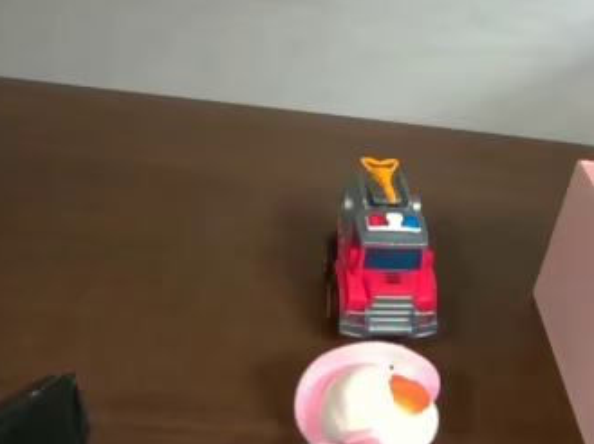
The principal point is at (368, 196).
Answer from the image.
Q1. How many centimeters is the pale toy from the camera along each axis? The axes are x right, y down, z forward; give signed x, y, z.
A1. (0.2, 8.0, 25.2)

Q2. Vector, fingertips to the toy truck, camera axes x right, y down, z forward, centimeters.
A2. (0.8, -0.1, 21.9)

